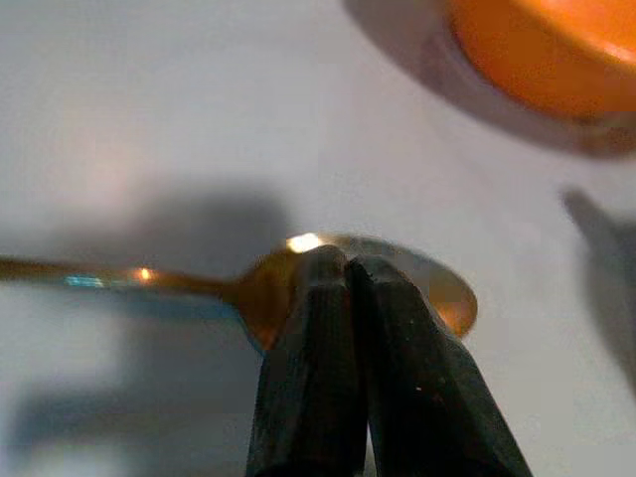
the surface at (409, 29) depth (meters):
0.197
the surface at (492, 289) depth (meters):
0.134
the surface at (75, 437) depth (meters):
0.093
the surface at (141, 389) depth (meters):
0.100
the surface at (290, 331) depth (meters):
0.068
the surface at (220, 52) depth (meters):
0.161
